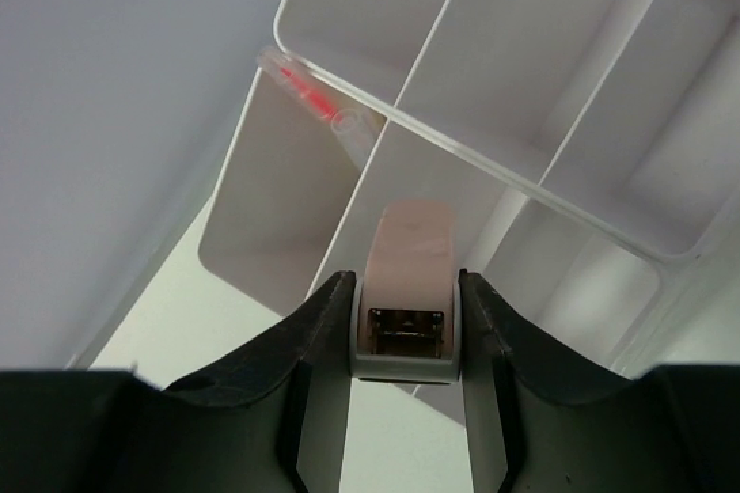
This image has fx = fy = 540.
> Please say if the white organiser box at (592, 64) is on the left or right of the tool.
right
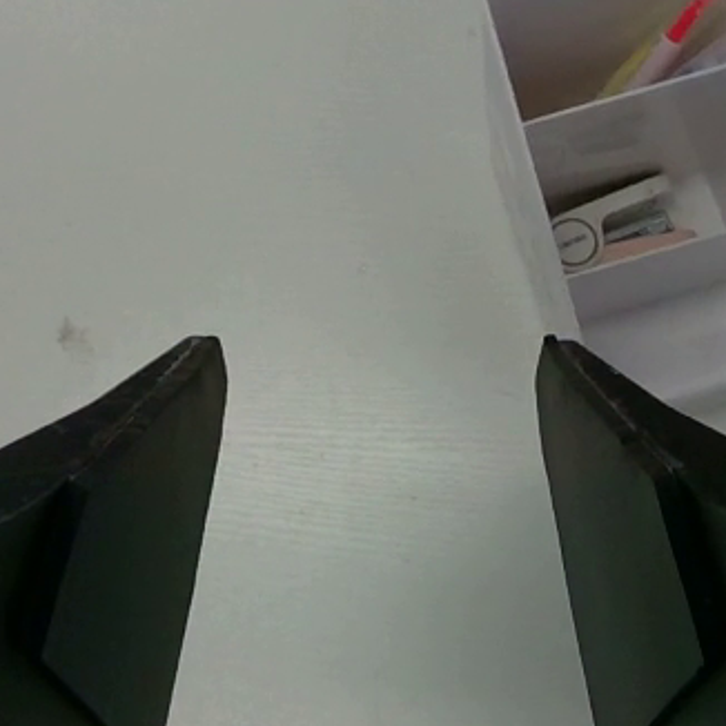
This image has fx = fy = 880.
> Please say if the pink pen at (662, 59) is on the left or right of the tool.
right
